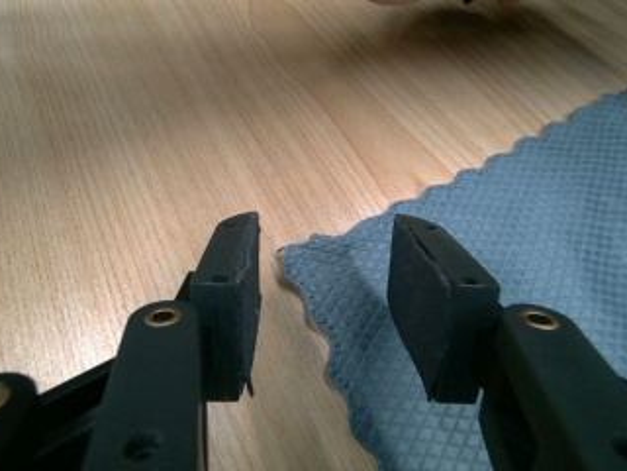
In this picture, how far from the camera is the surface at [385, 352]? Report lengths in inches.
About 4.2 in.

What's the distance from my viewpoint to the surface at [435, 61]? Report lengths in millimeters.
About 174 mm.

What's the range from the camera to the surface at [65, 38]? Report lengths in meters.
About 0.167 m.

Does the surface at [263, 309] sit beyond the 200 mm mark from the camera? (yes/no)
No.

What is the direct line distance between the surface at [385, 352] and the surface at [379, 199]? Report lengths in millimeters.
About 49 mm.

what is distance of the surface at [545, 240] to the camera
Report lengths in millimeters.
About 130 mm.

